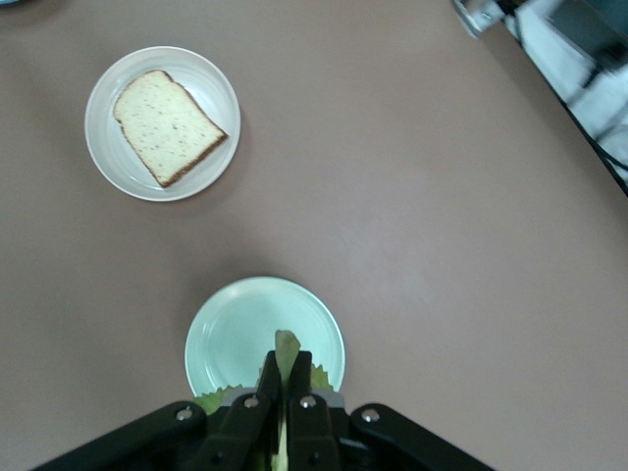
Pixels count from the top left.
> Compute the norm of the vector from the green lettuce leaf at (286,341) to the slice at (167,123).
About 42.1 cm apart.
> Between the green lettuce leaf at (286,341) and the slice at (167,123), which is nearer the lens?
The closer one is the green lettuce leaf.
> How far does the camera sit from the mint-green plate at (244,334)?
Depth: 48.4 cm.
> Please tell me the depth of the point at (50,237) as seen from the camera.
That's 50.3 cm.
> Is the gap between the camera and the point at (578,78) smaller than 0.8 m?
Yes
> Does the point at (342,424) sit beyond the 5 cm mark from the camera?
Yes
